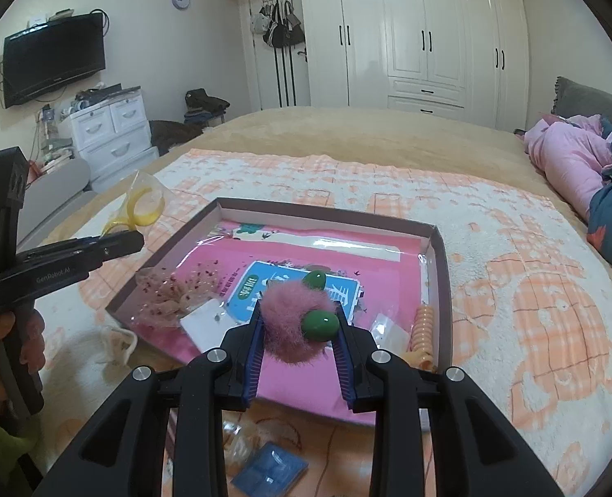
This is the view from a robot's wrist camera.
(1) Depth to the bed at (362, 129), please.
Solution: The distance between the camera and the bed at (362, 129) comes out to 32.5 inches.
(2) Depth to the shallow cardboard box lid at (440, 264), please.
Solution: The distance between the camera and the shallow cardboard box lid at (440, 264) comes out to 9.1 inches.
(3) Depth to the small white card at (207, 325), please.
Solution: The distance between the camera and the small white card at (207, 325) comes out to 7.6 inches.
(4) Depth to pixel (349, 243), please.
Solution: The distance between the camera and pixel (349, 243) comes out to 11.9 inches.
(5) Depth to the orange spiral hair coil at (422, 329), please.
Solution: The distance between the camera and the orange spiral hair coil at (422, 329) comes out to 7.5 inches.
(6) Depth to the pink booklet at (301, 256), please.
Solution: The distance between the camera and the pink booklet at (301, 256) comes out to 11.5 inches.
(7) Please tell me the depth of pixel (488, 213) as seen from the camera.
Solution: Measured from the camera, pixel (488, 213) is 13.6 inches away.
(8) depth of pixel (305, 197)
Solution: Measured from the camera, pixel (305, 197) is 15.8 inches away.
